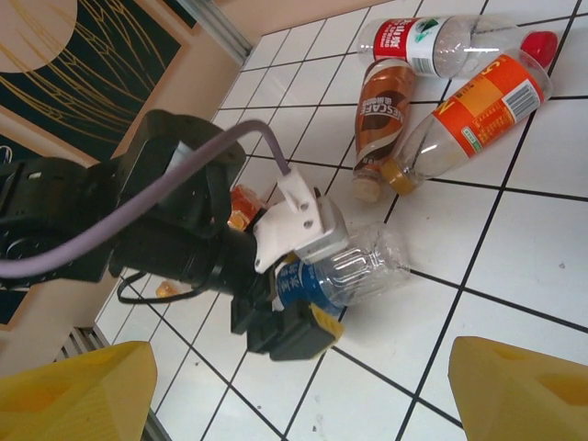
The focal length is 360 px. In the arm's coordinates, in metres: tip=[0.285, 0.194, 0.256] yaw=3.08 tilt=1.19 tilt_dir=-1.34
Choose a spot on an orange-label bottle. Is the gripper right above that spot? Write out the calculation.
Orange-label bottle: pixel (503, 94)
Going straight down, the gripper lands at: (505, 437)
Gap right in the picture ≈ 0.091 m
Gap up in the picture ≈ 0.243 m
Picture right, in the arm's axes = (cos(yaw), sin(yaw)) = (cos(3.08), sin(3.08)) = (-0.998, 0.062)
Picture up, in the arm's axes = (-sin(yaw), cos(yaw)) = (-0.062, -0.998)
Move = gap right * picture right + gap up * picture up = 0.091 * (-0.998, 0.062) + 0.243 * (-0.062, -0.998) = (-0.106, -0.237) m
Target = tip + move = (0.285, 0.194) + (-0.106, -0.237) = (0.179, -0.043) m
Distance to move = sqrt((-0.106)^2 + (-0.237)^2) = 0.260 m
Lined up (within 0.02 m)? 0.260 >= 0.02, so no
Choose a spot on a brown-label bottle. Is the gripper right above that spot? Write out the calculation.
Brown-label bottle: pixel (389, 80)
Going straight down, the gripper lands at: (505, 437)
Gap right in the picture ≈ 0.005 m (measured parallel to the ground, though from here the point appears left of the landing spot)
Gap up in the picture ≈ 0.340 m
Picture right, in the arm's axes = (cos(yaw), sin(yaw)) = (cos(3.08), sin(3.08)) = (-0.998, 0.062)
Picture up, in the arm's axes = (-sin(yaw), cos(yaw)) = (-0.062, -0.998)
Move = gap right * picture right + gap up * picture up = 0.005 * (-0.998, 0.062) + 0.340 * (-0.062, -0.998) = (-0.026, -0.339) m
Target = tip + move = (0.285, 0.194) + (-0.026, -0.339) = (0.259, -0.145) m
Distance to move = sqrt((-0.026)^2 + (-0.339)^2) = 0.340 m
Lined up (within 0.02 m)? 0.340 >= 0.02, so no
